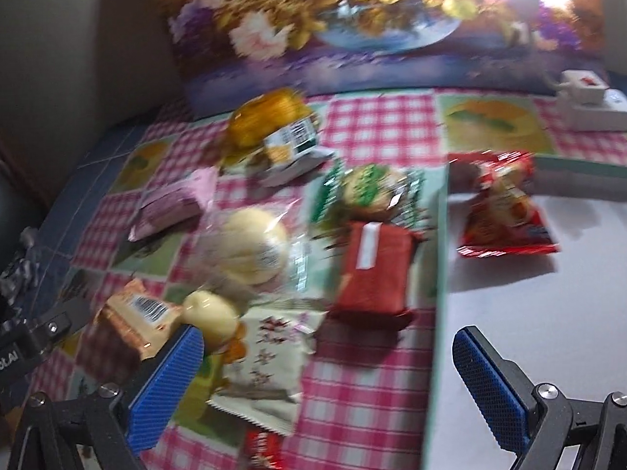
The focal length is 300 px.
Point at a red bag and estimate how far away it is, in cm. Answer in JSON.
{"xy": [503, 211], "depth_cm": 16.6}
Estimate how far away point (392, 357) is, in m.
0.174
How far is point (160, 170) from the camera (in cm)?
37.6
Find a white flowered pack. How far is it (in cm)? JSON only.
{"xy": [266, 363], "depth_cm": 17.4}
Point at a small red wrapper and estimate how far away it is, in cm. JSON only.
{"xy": [263, 454], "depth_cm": 14.3}
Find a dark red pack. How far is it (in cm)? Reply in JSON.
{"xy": [376, 270], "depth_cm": 18.2}
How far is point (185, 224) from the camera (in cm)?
29.4
